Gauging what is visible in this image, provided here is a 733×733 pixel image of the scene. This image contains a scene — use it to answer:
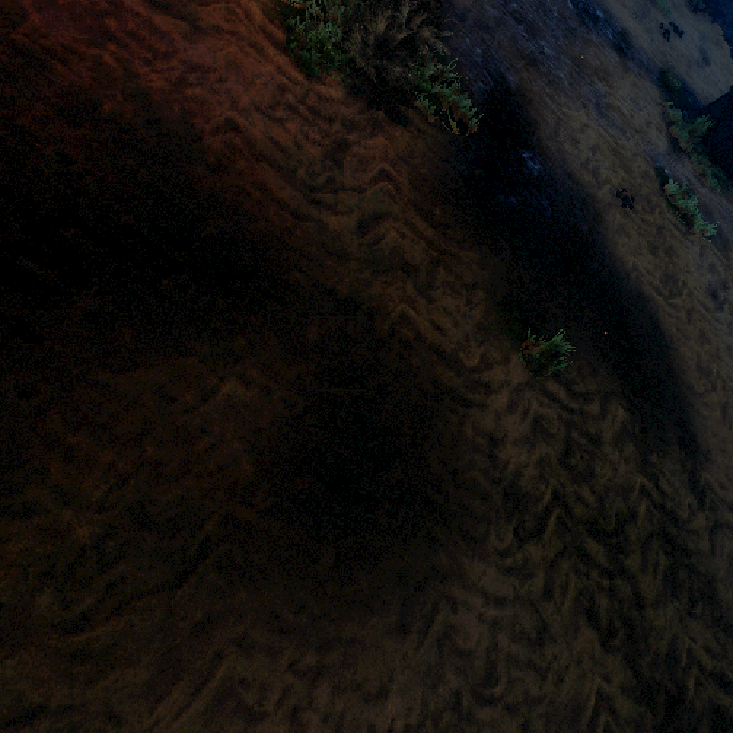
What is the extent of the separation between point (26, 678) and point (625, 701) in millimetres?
4065

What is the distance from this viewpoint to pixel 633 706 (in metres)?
3.94

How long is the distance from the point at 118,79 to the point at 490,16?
5.75m

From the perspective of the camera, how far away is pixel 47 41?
8.78ft

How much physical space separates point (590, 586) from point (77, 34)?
5.59 meters

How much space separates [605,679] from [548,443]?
5.75 ft

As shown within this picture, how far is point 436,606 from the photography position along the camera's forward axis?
3169 mm

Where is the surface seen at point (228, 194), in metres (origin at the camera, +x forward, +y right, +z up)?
(3.13, -0.98, 1.22)

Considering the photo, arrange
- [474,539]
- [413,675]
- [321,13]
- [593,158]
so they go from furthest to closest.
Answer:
[593,158], [321,13], [474,539], [413,675]

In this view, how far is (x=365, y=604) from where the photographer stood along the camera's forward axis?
290 cm

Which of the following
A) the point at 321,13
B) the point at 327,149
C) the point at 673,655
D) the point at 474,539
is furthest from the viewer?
the point at 673,655

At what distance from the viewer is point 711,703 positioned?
4.56m

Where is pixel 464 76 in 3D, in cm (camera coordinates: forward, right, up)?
(537, 115, 348)

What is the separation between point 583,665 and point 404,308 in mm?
2968

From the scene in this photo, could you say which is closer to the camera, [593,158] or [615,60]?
[593,158]

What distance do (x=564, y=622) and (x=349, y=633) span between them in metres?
1.93

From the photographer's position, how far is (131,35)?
120 inches

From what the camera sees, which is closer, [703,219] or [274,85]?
[274,85]

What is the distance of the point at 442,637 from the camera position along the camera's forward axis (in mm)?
3147

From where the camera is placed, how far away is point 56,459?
2.20 meters

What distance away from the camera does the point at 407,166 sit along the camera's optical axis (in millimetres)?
4290

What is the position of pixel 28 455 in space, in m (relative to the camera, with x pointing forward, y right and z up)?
(2.14, -1.60, -0.41)

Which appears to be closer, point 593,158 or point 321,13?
point 321,13
